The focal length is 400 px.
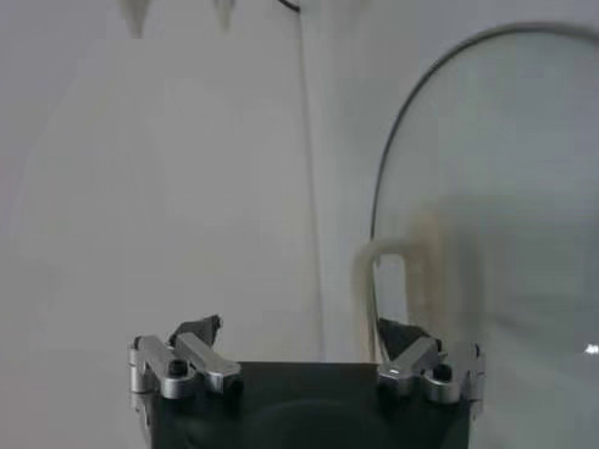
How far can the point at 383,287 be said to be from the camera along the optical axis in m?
0.36

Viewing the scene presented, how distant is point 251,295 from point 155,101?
30.6 centimetres

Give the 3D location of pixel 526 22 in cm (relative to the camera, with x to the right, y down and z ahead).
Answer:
(10.3, -9.2, 18.6)

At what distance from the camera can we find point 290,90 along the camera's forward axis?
579 mm

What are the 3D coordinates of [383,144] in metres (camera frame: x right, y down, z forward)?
(0.071, -0.068, 0.344)

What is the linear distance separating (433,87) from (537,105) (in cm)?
8.8

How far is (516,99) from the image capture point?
0.643ft

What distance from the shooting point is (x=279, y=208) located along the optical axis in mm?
581

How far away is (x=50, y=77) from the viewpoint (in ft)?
1.75

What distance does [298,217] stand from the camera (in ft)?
1.92

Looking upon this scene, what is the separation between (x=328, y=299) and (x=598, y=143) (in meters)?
0.43

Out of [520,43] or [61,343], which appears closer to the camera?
[520,43]

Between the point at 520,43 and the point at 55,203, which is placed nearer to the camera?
the point at 520,43

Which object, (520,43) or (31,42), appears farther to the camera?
(31,42)

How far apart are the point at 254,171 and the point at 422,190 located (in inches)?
12.91

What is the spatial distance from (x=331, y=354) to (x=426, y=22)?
1.456 feet

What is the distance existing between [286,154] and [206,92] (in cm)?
14.2

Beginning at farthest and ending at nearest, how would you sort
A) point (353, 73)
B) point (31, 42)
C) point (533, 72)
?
1. point (31, 42)
2. point (353, 73)
3. point (533, 72)

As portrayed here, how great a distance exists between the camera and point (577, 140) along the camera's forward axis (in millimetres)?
167

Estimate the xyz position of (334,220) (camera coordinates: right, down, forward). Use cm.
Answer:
(4.3, -0.5, 49.5)

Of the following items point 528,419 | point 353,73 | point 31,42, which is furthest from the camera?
point 31,42

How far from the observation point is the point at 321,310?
1.944 ft

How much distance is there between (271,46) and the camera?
57.4cm
